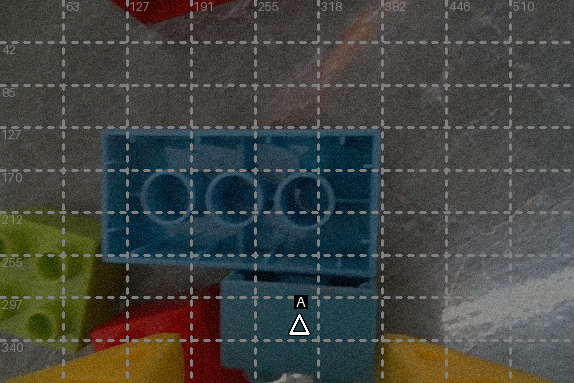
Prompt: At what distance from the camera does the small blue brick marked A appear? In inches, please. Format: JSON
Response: {"answer_in": 3.3}

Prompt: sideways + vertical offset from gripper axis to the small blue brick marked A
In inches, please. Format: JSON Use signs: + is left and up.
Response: {"left_in": -0.2, "up_in": 0.5}

